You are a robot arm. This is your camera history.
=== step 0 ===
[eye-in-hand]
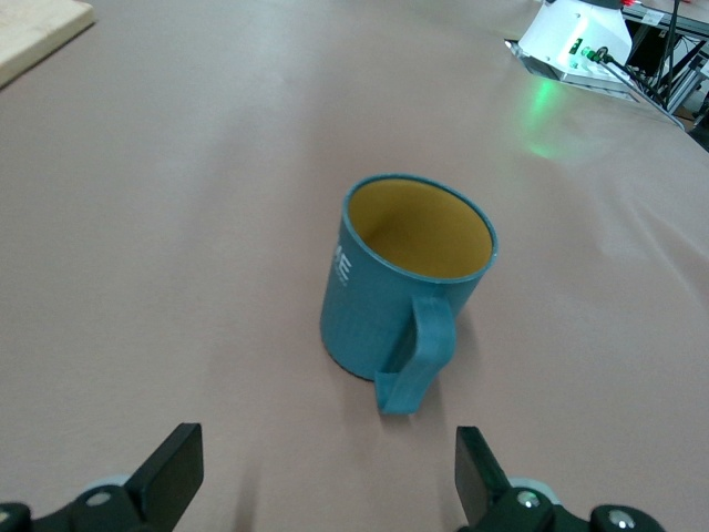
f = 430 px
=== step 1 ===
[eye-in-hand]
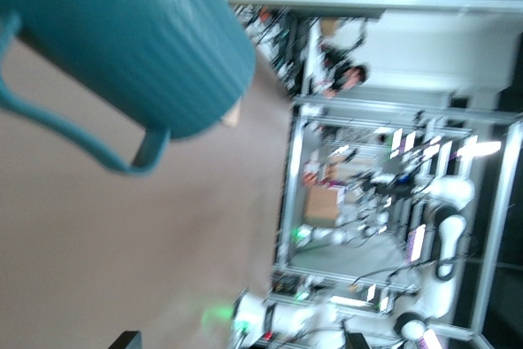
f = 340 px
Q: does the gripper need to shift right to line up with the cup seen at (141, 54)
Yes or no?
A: no
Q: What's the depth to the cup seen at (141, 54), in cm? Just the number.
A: 13.3
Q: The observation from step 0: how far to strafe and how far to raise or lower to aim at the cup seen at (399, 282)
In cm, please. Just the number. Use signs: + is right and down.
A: 2.9, -5.5
